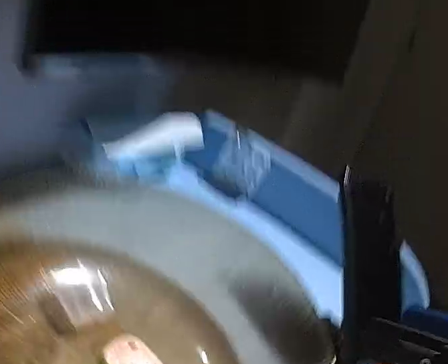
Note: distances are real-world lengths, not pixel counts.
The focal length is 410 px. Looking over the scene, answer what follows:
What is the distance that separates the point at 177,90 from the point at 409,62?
1.900 metres

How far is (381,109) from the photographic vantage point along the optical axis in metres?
2.212

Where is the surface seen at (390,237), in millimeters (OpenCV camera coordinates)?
(153, 41, 353)

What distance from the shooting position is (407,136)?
7.157 feet

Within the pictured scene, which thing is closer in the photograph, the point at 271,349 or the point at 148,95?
the point at 271,349

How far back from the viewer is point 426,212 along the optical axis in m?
2.220

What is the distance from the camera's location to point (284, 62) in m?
0.632

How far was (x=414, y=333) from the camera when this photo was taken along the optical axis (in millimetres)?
157

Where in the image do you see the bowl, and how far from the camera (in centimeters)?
(3, 340), 22.6 centimeters

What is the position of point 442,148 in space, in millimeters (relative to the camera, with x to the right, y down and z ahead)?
(1243, -260, 2094)

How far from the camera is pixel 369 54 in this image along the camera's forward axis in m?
1.795

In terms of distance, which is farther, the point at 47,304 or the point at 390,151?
the point at 390,151

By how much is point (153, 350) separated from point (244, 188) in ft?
0.998

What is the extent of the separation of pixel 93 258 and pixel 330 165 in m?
1.911

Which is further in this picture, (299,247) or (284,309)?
(299,247)

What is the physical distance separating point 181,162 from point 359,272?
0.336 m

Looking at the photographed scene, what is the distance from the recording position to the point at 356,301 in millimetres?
306

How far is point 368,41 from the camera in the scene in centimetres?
172.3
